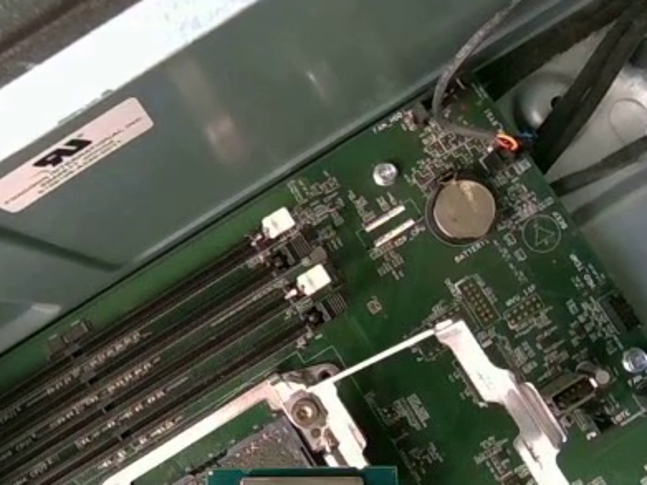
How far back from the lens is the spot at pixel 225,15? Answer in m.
About 0.071 meters
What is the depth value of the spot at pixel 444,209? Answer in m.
About 0.217 meters
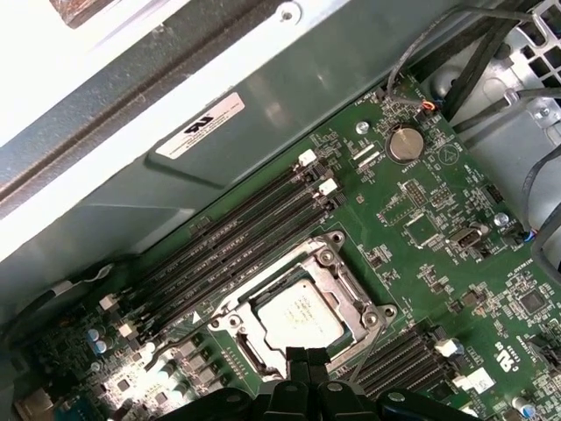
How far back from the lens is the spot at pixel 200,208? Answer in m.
About 0.216 meters
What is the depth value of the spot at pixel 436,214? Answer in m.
About 0.211 meters
